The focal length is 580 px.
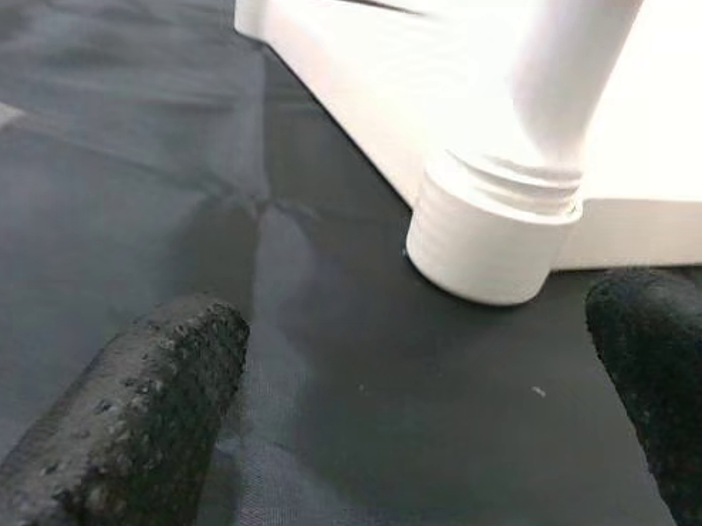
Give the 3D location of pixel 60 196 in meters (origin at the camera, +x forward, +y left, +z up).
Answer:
(0.204, 0.101, 0.023)

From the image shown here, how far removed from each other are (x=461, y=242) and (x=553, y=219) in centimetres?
3.3

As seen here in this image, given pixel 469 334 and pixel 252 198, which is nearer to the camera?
pixel 469 334

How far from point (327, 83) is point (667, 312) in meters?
0.29

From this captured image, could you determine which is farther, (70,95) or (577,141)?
(70,95)

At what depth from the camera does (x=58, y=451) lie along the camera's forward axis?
0.06 m

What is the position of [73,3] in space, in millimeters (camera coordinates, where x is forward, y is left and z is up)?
(407, 194, 182)

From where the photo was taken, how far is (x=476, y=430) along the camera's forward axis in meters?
0.16

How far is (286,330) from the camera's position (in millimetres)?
178

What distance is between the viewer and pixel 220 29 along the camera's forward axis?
44.3 centimetres

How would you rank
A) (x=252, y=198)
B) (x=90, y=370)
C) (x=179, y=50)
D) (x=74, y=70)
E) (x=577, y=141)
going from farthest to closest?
(x=179, y=50) → (x=74, y=70) → (x=252, y=198) → (x=577, y=141) → (x=90, y=370)

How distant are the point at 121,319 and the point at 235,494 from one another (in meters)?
0.06

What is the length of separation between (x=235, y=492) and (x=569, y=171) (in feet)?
0.46

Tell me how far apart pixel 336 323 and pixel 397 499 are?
0.208 ft

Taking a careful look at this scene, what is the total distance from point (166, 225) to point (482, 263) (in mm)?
113

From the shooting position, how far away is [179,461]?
73 millimetres

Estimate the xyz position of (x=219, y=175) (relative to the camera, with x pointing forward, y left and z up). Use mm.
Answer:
(246, 55, 37)

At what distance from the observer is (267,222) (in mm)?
225

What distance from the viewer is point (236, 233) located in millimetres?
213

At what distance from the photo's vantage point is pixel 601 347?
0.10 meters

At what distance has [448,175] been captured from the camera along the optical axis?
20.2cm

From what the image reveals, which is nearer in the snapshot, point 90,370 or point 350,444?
point 90,370

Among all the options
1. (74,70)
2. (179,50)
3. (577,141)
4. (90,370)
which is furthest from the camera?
(179,50)
